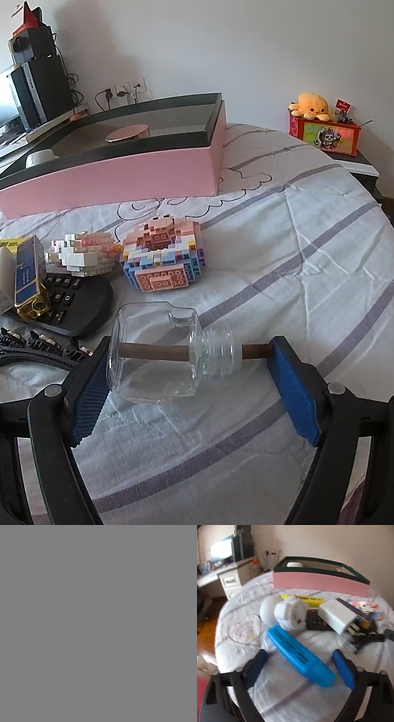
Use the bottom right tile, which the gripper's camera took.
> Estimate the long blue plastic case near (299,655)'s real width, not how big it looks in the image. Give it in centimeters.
2.3 cm
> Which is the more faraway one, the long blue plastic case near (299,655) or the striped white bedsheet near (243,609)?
the striped white bedsheet
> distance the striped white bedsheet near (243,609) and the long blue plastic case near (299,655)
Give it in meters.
0.145 m
